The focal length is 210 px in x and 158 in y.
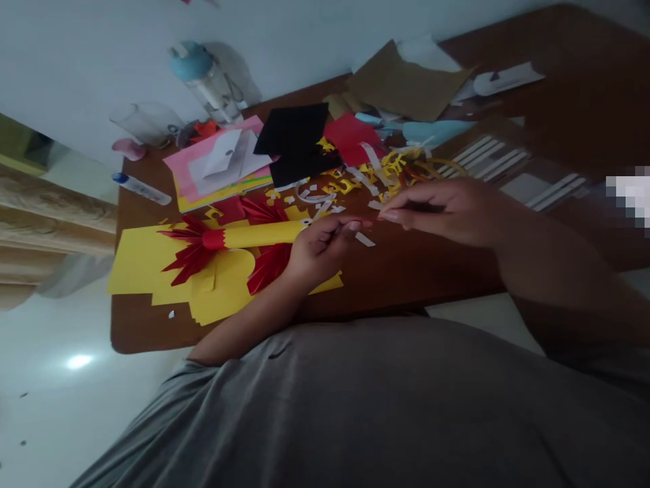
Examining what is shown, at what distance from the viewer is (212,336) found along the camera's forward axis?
0.952 ft

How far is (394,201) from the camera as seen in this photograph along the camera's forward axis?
0.813ft

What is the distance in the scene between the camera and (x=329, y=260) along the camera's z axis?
0.264 meters

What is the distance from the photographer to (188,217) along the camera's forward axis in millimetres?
435

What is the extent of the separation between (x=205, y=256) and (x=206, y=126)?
1.604ft

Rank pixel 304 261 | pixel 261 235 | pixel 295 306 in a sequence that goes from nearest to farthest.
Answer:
pixel 304 261, pixel 295 306, pixel 261 235

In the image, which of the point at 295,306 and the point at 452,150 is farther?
the point at 452,150

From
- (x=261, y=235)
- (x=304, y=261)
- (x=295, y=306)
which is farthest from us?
(x=261, y=235)

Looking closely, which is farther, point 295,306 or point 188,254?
point 188,254

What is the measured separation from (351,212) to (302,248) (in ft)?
0.672

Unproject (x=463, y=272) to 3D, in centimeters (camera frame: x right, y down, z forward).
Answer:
(23.9, 6.6, 40.7)

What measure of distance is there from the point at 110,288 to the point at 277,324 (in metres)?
0.444

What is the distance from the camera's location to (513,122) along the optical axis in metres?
0.438

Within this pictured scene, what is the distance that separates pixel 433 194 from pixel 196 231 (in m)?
0.434

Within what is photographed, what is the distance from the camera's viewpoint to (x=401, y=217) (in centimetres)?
24.5

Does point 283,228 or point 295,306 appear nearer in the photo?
point 295,306

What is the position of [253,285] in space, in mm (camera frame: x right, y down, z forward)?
(-133, 101, 380)

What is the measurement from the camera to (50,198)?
58.3 centimetres

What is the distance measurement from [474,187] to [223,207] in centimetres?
44.9

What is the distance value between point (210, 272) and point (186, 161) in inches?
15.52

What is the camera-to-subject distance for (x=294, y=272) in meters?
0.272

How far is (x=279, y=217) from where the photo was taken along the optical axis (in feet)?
1.348

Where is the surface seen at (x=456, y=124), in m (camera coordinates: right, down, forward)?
(0.255, -0.313, 0.453)
